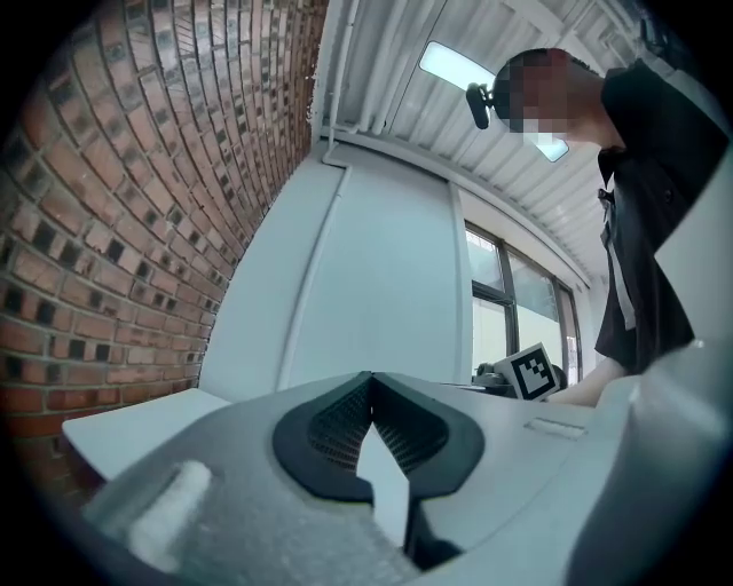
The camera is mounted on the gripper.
Question: What's the 3D distance the surface at [252, 341] to the surface at [283, 280], in inches?
Answer: Best guess: 12.5 in.

Question: What's the 3D distance the surface at [422, 195] to the surface at [274, 268], in inches?
Answer: Best guess: 47.8 in.

Question: What's the 3D distance the surface at [251, 261] to the surface at [499, 294], in inches?
Answer: Best guess: 80.6 in.

Question: is the surface at [499, 294] further away than 30 in from cam
Return a boolean.
Answer: true

Question: Where along the depth axis is the surface at [251, 261], counting from the camera, in inches?
Answer: It's 30.8 in away.

